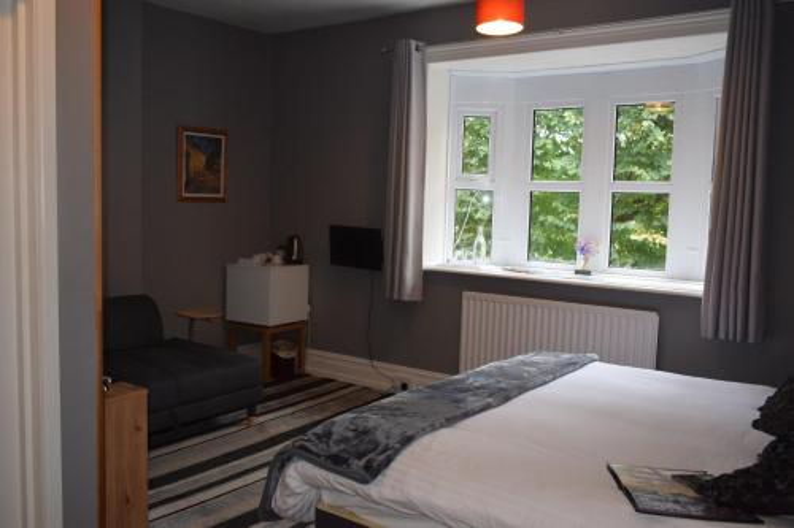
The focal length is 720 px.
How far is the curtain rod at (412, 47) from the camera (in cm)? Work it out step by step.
Edges: (380, 48), (426, 46)
True size ≈ 31.2 cm
Size in the image = √((426 − 380)² + (48 − 46)²) = 46 px
Distance = focal length × true size ÷ size in the image = 720 × 31.2 ÷ 46 = 488.3 cm
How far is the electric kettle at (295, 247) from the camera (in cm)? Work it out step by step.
Edges: (294, 234), (294, 263)
True size ≈ 22.3 cm
Size in the image = 263 − 234 = 29 px
Distance = focal length × true size ÷ size in the image = 720 × 22.3 ÷ 29 = 553.7 cm
